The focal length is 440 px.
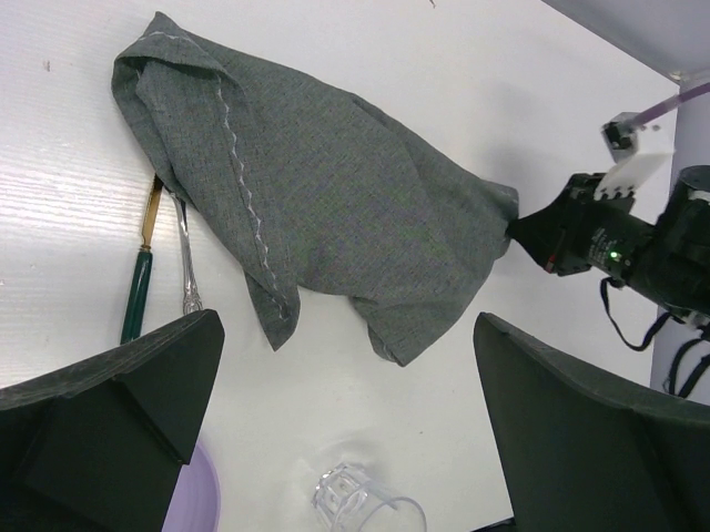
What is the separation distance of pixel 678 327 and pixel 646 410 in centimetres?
88.3

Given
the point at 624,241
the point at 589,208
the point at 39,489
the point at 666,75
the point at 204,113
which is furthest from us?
the point at 666,75

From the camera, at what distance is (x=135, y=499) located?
96 mm

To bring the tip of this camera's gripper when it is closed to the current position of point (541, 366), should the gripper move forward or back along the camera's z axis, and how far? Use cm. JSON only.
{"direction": "back", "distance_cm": 5.6}

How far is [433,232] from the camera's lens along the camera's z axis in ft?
1.428

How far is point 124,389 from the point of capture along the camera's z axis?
0.299 feet

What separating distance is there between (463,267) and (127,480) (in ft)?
1.328

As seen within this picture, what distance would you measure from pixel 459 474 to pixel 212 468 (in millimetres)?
314

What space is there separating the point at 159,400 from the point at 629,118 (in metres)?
0.408

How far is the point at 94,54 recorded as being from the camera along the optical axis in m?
0.316

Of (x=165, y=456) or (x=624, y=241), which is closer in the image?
(x=165, y=456)

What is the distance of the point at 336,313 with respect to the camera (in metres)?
0.433

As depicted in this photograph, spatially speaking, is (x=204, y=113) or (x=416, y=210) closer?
(x=204, y=113)

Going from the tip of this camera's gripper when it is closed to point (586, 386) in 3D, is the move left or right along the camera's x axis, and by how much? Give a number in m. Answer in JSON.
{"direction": "right", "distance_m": 0.049}

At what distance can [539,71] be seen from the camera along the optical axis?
0.558 m

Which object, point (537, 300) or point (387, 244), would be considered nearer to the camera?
point (387, 244)

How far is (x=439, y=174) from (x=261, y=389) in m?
0.273

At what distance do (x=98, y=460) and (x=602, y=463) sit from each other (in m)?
0.090

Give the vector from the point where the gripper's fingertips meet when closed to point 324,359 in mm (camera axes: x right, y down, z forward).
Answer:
(-24, 73, 281)

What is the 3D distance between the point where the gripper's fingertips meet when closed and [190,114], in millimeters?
241

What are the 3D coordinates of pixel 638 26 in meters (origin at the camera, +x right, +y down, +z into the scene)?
(0.429, -0.364, 0.637)

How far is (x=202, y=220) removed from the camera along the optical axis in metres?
0.362

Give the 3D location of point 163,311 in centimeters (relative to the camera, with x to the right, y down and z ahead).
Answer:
(-15.3, 3.5, 35.2)

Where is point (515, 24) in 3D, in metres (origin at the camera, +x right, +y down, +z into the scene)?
(0.202, -0.303, 0.531)

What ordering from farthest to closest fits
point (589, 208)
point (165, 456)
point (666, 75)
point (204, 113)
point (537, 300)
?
point (666, 75)
point (537, 300)
point (589, 208)
point (204, 113)
point (165, 456)

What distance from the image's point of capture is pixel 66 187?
0.312m

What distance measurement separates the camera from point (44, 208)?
0.306 meters
